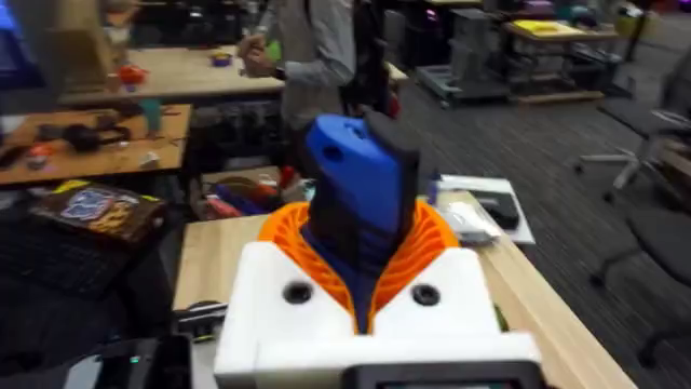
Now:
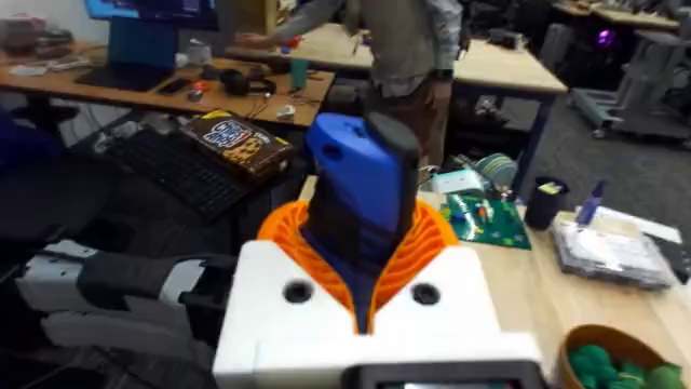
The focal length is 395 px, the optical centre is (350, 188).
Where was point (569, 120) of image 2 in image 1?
[420, 96]
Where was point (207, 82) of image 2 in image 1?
[49, 144]
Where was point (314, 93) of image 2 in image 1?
[174, 130]
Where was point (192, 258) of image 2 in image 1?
[84, 358]
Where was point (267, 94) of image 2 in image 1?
[123, 143]
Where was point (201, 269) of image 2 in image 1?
[98, 365]
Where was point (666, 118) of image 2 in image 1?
[492, 80]
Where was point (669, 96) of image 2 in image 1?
[492, 60]
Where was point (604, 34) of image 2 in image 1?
[428, 12]
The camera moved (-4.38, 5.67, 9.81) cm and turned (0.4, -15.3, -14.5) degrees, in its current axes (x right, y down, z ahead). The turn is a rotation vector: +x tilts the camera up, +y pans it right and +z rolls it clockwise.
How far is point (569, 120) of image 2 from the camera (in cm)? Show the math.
Match in image 1: (420, 96)
Lens distortion: small
Without the rotation = (420, 96) rotated by (-0.4, 15.3, 14.5) degrees = (559, 127)
Disparity in x = 559 - 569 = -10 px
Pixels from centre = 559 - 350 = 209 px
Depth = (focal length * move right - pixels from centre * move ahead) / disparity = (395 * (-4.38) - 209 * 9.81) / (-10) = (-1730.1 - 2050.29) / (-10) = -3780.39 / (-10) = 378.0 cm
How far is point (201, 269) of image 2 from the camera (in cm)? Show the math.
Match in image 1: (98, 365)
Lens distortion: small
Without the rotation = (98, 365) rotated by (-0.4, 15.3, 14.5) degrees = (196, 297)
Disparity in y = 297 - 269 = 28 px
Pixels from centre = 297 - 188 = 109 px
Depth = (focal length * move down - pixels from centre * move ahead) / disparity = (395 * 5.67 - 109 * 9.81) / 28 = (2239.65 - 1069.29) / 28 = 1170.36 / 28 = 41.8 cm
